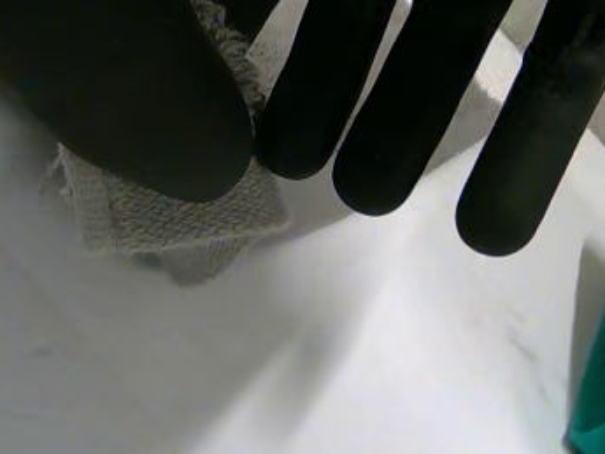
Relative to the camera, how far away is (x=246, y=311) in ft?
0.629

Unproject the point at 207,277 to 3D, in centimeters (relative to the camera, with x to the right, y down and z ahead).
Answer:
(-2.6, 1.4, 18.8)

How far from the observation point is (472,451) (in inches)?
8.65

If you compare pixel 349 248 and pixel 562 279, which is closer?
pixel 349 248

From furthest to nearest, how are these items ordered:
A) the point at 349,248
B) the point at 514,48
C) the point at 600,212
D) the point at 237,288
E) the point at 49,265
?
the point at 514,48, the point at 600,212, the point at 349,248, the point at 237,288, the point at 49,265

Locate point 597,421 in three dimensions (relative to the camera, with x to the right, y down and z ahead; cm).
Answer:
(10.9, 7.2, 25.7)

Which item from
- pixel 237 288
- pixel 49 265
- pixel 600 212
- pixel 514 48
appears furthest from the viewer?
pixel 514 48

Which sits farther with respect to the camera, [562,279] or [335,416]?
[562,279]

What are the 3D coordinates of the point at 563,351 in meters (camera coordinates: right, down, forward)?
(0.113, 0.054, 0.302)

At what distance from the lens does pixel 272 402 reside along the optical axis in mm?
178

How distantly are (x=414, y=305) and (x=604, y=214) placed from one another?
280 millimetres

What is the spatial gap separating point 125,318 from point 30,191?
39 mm

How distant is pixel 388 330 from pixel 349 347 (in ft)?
0.076

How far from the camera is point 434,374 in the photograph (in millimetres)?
231

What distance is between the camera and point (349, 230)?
249 mm

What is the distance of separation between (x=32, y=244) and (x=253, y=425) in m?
0.068

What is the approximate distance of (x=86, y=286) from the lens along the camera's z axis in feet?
0.531

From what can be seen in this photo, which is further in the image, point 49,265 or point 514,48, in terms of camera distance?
point 514,48

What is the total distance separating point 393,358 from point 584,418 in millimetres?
96

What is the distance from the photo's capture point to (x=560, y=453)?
253mm

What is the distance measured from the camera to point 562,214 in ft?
1.345

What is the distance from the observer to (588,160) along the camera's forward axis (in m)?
0.539
